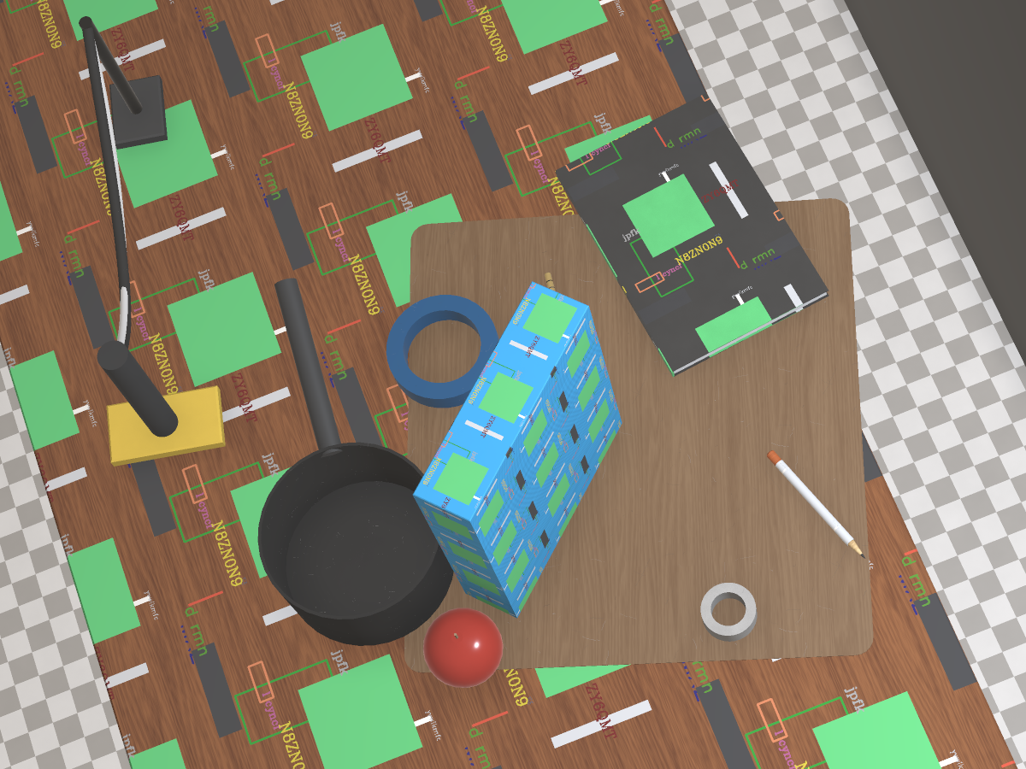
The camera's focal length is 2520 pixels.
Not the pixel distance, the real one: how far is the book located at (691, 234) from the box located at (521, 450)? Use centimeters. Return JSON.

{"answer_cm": 41}

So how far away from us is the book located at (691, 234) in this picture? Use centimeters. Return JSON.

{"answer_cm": 245}

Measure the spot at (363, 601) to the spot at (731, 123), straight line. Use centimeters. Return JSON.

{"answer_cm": 108}

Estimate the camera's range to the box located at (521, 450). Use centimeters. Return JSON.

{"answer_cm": 213}

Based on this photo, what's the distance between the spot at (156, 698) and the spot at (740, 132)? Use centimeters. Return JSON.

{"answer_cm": 121}

